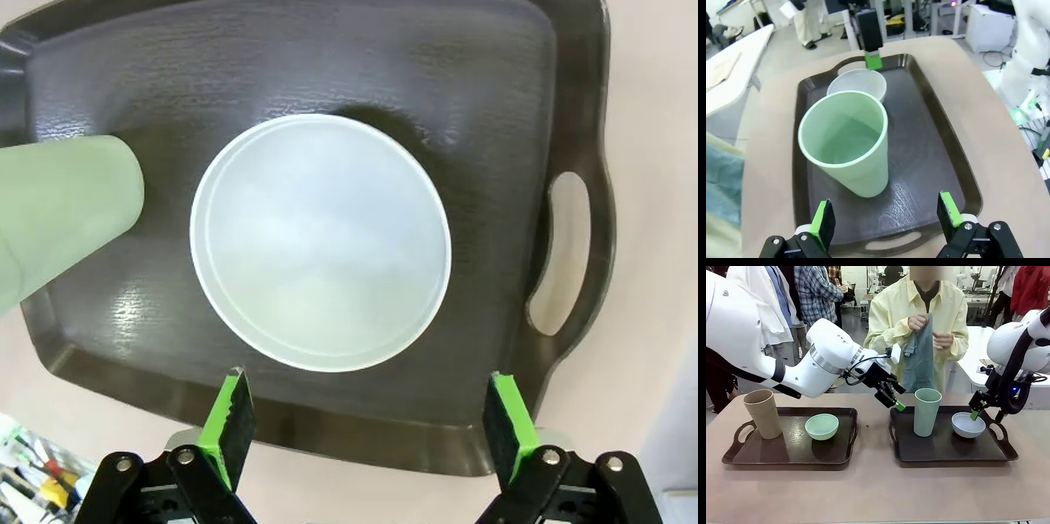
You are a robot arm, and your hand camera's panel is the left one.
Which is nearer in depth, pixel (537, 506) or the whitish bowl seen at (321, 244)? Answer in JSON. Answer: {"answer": "pixel (537, 506)"}
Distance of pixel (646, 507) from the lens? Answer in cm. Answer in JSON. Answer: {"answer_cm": 6.8}
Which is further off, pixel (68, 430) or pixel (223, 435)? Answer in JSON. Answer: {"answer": "pixel (68, 430)"}
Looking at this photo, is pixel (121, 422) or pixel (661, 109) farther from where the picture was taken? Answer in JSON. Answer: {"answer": "pixel (121, 422)"}
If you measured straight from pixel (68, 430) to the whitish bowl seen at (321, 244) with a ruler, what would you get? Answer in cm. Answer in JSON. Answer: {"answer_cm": 39.1}
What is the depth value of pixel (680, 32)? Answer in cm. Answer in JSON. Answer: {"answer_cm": 15.3}
